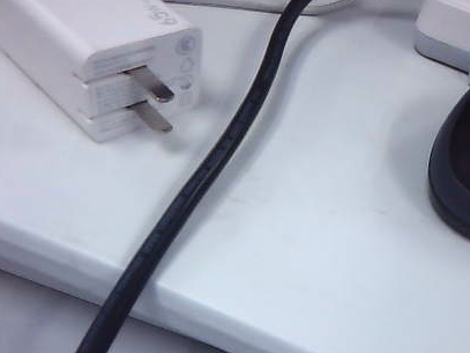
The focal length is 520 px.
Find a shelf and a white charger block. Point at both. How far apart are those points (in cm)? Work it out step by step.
Shelf: at (374, 310), depth ~ 15.0 cm
White charger block: at (98, 44), depth ~ 15.4 cm
Offset across the image ~ 11.1 cm
Depth offset = 15.4 - 15.0 = 0.4 cm
Straight-line distance = sqrt(offset across the image**2 + depth offset**2) = sqrt(11.1**2 + 0.4**2) = 11.1 cm
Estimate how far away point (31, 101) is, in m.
0.179
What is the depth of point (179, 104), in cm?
18.8
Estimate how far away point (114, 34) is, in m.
0.159
